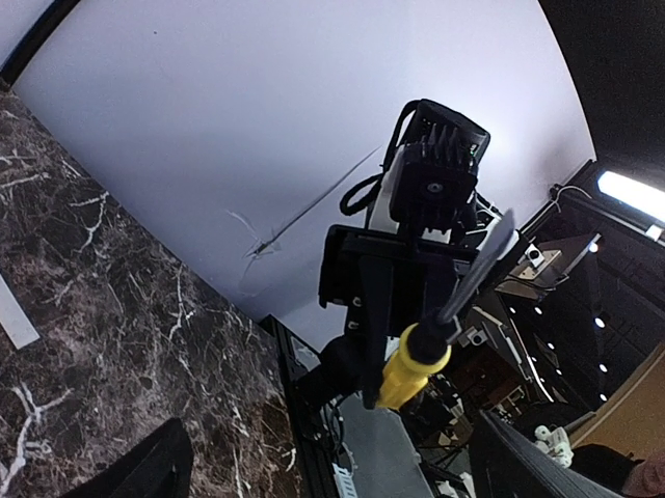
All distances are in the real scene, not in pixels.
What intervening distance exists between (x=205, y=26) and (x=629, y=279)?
421.2cm

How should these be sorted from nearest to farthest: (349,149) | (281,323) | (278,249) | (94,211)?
(94,211)
(349,149)
(278,249)
(281,323)

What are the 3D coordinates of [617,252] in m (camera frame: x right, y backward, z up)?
(3.135, -2.908, -0.021)

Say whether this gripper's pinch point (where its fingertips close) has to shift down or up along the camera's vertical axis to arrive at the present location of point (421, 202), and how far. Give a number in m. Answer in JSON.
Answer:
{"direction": "up", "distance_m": 0.078}

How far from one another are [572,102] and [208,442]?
101.8 centimetres

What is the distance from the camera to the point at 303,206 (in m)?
0.673

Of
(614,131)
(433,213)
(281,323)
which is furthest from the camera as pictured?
(614,131)

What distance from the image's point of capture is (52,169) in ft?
1.279

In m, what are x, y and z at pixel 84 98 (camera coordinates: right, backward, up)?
(-0.418, -0.487, 0.267)

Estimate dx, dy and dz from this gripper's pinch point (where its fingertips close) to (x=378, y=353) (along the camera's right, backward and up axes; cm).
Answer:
(2.5, -7.8, 0.3)

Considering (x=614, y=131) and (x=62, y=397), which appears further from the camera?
(x=614, y=131)

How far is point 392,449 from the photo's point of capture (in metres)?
0.738

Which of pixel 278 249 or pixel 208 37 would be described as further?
pixel 278 249

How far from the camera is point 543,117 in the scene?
700mm

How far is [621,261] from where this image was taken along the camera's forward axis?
2.875 m

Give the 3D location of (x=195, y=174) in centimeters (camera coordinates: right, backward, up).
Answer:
(-22.8, -59.8, 13.5)

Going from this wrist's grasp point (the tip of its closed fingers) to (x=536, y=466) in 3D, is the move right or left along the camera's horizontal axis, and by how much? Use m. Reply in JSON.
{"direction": "right", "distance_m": 0.044}

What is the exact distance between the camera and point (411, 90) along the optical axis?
619mm

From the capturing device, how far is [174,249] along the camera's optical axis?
2.119 ft

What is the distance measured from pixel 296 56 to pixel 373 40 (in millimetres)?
145

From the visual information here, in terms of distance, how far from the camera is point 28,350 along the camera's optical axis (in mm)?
213

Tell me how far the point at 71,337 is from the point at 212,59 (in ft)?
1.574

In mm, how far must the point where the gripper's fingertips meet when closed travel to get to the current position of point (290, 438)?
430

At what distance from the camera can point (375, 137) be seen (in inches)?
25.37

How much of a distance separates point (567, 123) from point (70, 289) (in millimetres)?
1040

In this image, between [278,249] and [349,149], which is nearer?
[349,149]

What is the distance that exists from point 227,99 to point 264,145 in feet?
0.352
